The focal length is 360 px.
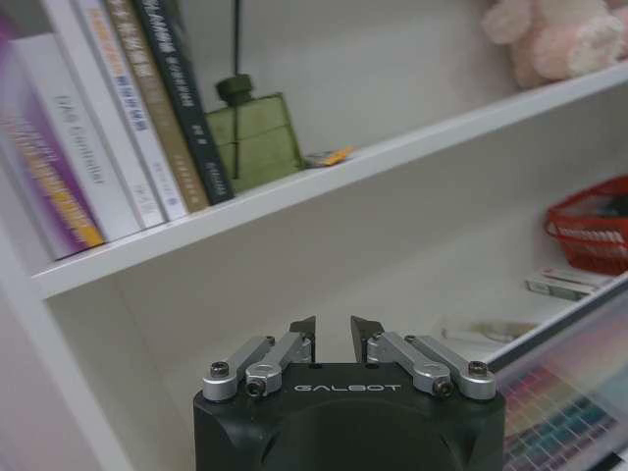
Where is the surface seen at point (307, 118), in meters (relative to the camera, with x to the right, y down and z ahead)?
(0.003, -0.161, 0.503)

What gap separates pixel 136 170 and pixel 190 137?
5.1 centimetres

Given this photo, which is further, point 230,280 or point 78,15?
point 230,280

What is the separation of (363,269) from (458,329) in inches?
7.09

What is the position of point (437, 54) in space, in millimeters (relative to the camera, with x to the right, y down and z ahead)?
(211, -284, 564)

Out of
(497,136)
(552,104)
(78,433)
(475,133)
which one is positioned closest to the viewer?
(475,133)

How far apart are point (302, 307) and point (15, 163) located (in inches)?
15.15

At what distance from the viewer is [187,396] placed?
1.611 feet

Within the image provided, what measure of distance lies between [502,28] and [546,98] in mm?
174

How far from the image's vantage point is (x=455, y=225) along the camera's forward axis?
2.041 ft

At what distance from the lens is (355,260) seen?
1.834 ft

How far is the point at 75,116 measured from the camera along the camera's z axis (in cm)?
27.1

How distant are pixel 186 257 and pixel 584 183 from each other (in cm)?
79.2

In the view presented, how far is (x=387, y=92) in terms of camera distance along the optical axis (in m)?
0.542

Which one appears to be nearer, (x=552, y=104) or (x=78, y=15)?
(x=78, y=15)

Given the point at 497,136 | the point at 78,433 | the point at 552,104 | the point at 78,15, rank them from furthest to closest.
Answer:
the point at 497,136 → the point at 78,433 → the point at 552,104 → the point at 78,15

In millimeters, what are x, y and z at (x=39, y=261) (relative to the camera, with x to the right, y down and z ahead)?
(-195, 22, 258)

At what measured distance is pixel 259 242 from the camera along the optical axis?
50.0cm

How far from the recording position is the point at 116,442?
0.263 m

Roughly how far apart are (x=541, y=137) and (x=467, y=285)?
0.316m

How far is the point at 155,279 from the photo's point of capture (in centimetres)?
45.6

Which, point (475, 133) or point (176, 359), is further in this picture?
point (176, 359)

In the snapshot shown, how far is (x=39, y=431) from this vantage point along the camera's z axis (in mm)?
443
